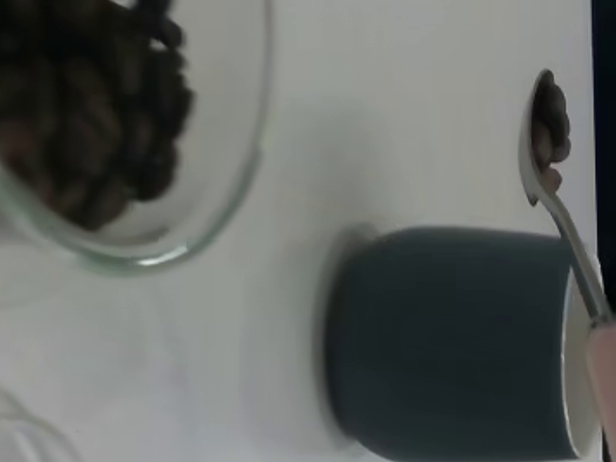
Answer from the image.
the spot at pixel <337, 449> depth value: 405 millimeters
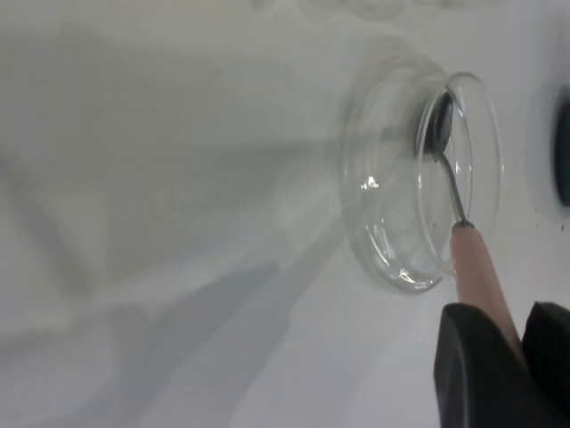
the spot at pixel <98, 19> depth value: 117 millimeters
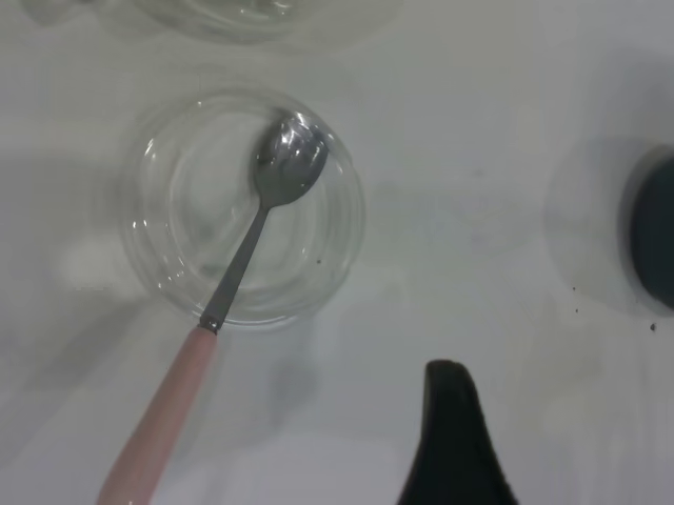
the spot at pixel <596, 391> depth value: 342 millimeters
